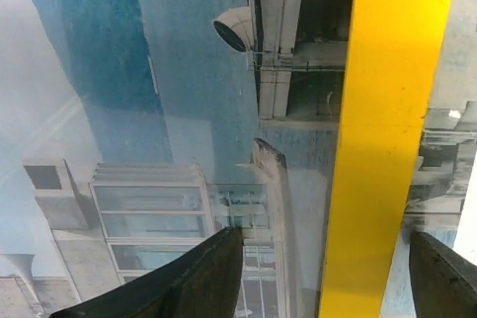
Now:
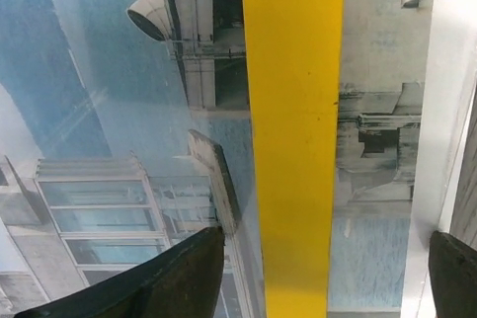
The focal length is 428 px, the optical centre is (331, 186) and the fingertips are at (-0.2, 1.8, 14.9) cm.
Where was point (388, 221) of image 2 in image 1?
[435, 231]
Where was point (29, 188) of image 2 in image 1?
[82, 192]
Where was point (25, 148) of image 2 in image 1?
[85, 152]
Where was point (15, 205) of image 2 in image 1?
[65, 209]
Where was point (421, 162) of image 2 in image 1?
[475, 176]
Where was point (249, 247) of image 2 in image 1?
[296, 255]
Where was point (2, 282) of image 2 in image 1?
[37, 288]
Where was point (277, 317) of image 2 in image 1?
out of view
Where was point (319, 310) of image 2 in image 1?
out of view
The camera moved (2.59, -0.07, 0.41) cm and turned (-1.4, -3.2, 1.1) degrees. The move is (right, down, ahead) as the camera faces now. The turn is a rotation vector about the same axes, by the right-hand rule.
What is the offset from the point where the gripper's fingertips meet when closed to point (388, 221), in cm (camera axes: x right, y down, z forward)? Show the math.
Match in image 1: (435, 231)
Lens distortion: small
Without the rotation = (435, 231) rotated by (1.4, 3.2, -1.1) degrees = (461, 219)
Parallax in x = 461 − 388 = 73 px
Pixels from centre = 461 − 331 = 130 px
Depth = (focal length × move right − pixels from centre × move ahead) / parallax = (428 × 2.59 − 130 × 0.41) / 73 = (1108.52 − 53.3) / 73 = 1055.22 / 73 = 14.5 cm
Right of the camera = (x − centre x) × depth / focal length = (388 − 331) × 14.5 / 428 = 1.9 cm
Down from the camera = (y − centre y) × depth / focal length = (221 − 186) × 14.5 / 428 = 1.2 cm
From the fingertips = (right, down, depth) − fingertips = (1.9, 1.2, 14.5) − (-0.2, 1.8, 14.9) = (2.1, -0.6, -0.4) cm
If I closed now, would that point be between the fingertips? maybe
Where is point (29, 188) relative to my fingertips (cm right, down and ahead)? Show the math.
Match in image 1: (82, 192)
Lens distortion: small
Without the rotation = (82, 192) rotated by (1.4, 3.2, -1.1) degrees = (113, 186)
Parallax in x = 113 − 29 = 84 px
Pixels from centre = 113 − 331 = -218 px
Depth = (focal length × move right − pixels from centre × move ahead) / parallax = (428 × 2.59 − (-218) × 0.41) / 84 = (1108.52 − (-89.38)) / 84 = 1197.9 / 84 = 14.3 cm
Right of the camera = (x − centre x) × depth / focal length = (29 − 331) × 14.3 / 428 = -10.1 cm
Down from the camera = (y − centre y) × depth / focal length = (188 − 186) × 14.3 / 428 = 0.1 cm
From the fingertips = (right, down, depth) − fingertips = (-10.1, 0.1, 14.3) − (-0.2, 1.8, 14.9) = (-9.9, -1.7, -0.6) cm
If I closed now, would that point be between the fingertips? no
